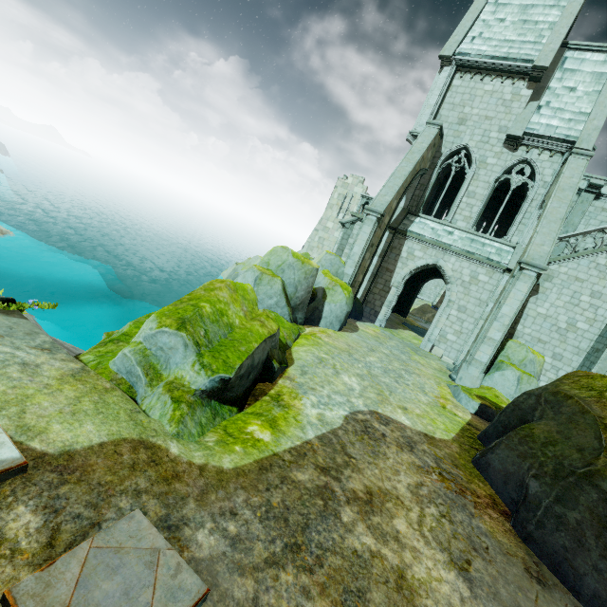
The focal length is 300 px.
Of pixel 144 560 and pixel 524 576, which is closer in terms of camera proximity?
pixel 144 560

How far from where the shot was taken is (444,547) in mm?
4348

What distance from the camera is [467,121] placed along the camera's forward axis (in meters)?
17.3

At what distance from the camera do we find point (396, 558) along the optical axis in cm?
388

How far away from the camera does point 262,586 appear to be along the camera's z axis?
2955 millimetres

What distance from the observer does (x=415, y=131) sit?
59.7 ft

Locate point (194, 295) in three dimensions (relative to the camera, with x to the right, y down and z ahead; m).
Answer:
(-2.29, -0.17, 6.39)

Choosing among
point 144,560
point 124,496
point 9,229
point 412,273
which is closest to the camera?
point 144,560

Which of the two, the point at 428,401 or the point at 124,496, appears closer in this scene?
the point at 124,496

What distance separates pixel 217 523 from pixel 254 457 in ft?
4.04

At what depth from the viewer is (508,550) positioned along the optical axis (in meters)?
4.81

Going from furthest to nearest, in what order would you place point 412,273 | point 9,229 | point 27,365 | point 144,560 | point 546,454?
point 9,229
point 412,273
point 546,454
point 27,365
point 144,560

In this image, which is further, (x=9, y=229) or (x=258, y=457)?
(x=9, y=229)

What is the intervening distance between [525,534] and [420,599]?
300cm

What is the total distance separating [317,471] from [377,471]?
1294mm

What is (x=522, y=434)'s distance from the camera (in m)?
6.57

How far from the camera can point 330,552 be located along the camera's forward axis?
360 centimetres

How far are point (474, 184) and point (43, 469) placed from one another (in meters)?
20.6

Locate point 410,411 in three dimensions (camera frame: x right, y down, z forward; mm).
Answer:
(2969, 2995, 8445)

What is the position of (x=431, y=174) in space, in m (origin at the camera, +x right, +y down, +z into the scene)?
(7.64, -7.76, 18.19)

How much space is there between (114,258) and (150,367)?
75936 millimetres

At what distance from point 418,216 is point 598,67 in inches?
459

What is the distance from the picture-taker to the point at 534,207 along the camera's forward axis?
16047 millimetres
